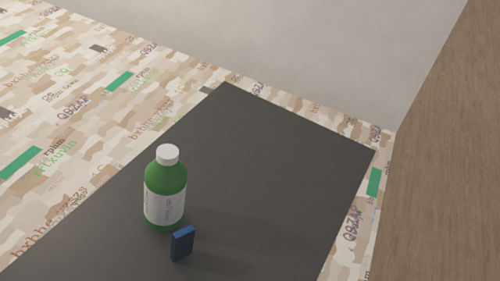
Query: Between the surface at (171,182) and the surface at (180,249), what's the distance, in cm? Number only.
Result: 10
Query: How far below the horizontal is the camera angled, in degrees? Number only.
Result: 41
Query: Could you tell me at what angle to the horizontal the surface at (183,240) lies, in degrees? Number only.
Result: 89
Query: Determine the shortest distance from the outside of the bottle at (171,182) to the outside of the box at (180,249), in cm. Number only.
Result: 4
